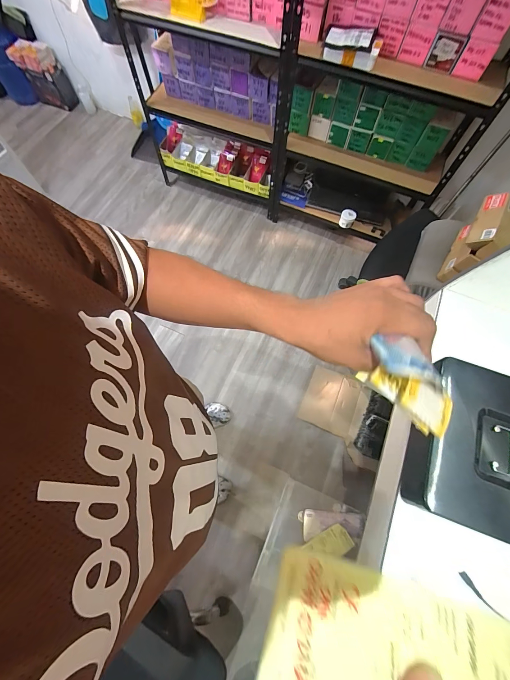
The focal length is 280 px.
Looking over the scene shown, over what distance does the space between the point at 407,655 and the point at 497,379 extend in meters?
0.567

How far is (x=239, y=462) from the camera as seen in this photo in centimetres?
126.8

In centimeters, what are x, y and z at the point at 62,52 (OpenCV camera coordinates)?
(-125.6, -188.0, 183.8)

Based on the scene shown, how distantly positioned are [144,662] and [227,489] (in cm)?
65.6

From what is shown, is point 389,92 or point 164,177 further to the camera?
point 164,177

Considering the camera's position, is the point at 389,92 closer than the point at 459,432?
No

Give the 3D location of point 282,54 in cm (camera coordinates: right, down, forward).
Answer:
(10.3, -105.9, 104.2)

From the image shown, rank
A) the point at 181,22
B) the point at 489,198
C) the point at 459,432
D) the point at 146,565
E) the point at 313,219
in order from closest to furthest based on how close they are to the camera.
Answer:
the point at 146,565 → the point at 459,432 → the point at 489,198 → the point at 181,22 → the point at 313,219

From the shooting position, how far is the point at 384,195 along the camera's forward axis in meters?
1.543

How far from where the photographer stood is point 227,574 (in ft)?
3.615

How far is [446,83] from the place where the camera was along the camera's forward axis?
1.046 metres

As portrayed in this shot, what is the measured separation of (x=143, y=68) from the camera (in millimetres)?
1573

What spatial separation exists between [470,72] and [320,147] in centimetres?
57.2

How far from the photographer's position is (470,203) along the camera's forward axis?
145.8cm

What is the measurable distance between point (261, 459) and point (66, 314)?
1.245 m

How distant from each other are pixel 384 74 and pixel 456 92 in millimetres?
289

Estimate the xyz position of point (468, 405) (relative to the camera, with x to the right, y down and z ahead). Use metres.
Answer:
(0.417, 0.129, 0.549)

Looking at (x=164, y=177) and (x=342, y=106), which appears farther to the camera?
(x=164, y=177)

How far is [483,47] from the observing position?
944 millimetres

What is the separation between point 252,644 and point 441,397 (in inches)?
56.11

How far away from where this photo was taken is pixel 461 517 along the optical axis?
0.477m

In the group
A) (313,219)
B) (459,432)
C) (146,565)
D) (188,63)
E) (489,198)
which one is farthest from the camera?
(313,219)

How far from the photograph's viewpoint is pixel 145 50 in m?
1.473
